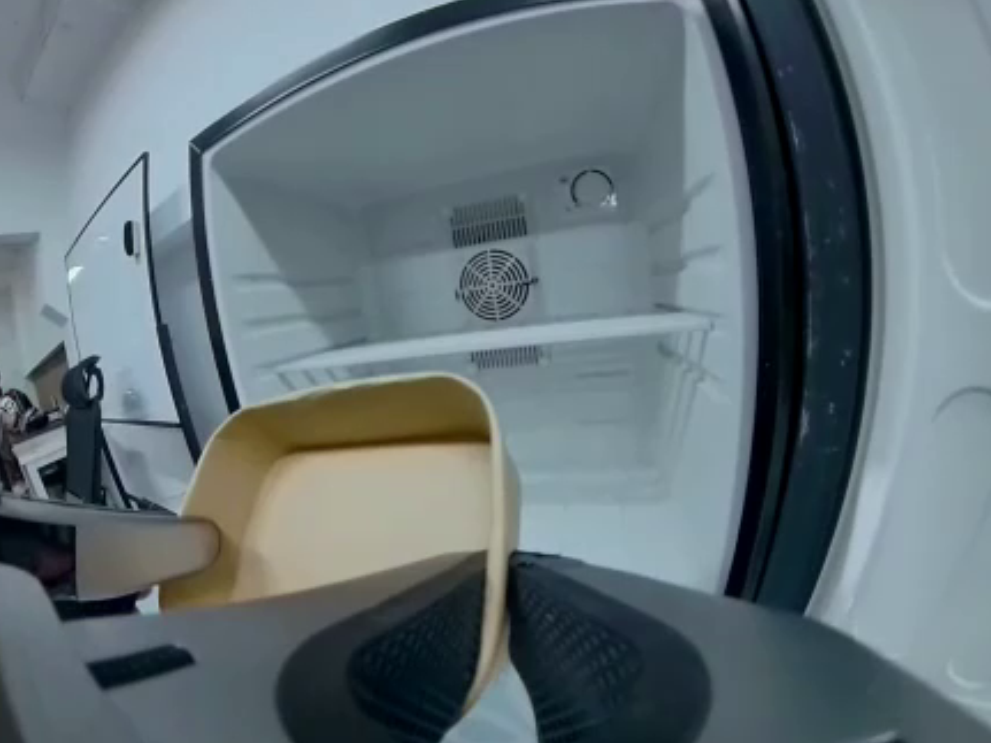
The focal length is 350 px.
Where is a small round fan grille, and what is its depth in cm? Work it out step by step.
Position in the image: (495, 281)
Opposite edges: (469, 259), (520, 309)
Span in the image = sqrt((520 - 469)^2 + (309 - 259)^2) = 71 px
True span: about 8.4 cm
Depth = focal length * true span / span in the image = 350 * 8.4 / 71 = 41.4 cm
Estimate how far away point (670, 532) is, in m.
0.311
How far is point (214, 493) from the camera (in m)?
0.146
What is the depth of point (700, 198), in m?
0.188
